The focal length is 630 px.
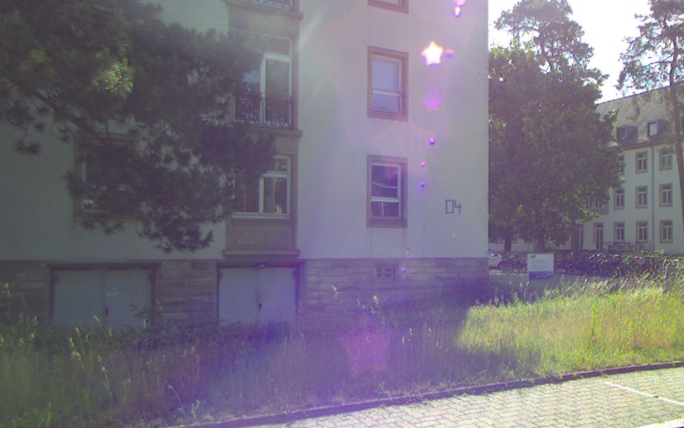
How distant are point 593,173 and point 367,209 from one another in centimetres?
1902

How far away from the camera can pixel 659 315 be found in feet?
28.0

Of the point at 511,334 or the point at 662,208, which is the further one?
the point at 662,208

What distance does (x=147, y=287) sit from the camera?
18.1m

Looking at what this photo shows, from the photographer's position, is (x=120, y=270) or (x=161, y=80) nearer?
(x=161, y=80)

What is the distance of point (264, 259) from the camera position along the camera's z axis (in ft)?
63.4

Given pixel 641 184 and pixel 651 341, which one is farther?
pixel 641 184

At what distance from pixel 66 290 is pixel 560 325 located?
1347 cm

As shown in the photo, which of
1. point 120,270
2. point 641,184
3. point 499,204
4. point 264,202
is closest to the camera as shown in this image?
point 120,270

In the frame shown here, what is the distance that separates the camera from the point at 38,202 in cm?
1676

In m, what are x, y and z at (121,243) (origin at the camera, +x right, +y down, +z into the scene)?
(-5.80, 0.75, 17.51)

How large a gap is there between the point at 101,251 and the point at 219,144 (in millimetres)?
6105

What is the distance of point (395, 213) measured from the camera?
21.2m

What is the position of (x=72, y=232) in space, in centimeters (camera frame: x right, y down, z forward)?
(-683, 48, 1703)

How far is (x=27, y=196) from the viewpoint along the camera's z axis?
1667 centimetres

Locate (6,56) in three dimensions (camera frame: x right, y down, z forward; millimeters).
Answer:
(-4407, -2013, 8968)

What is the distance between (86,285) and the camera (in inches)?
689

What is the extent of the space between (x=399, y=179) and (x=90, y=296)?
9.85 meters

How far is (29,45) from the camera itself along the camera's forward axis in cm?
757

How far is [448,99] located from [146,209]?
12.6 meters

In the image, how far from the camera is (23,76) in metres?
7.32

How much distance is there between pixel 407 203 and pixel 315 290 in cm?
427

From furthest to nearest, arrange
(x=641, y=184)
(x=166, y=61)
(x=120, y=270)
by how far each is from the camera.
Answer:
1. (x=641, y=184)
2. (x=120, y=270)
3. (x=166, y=61)
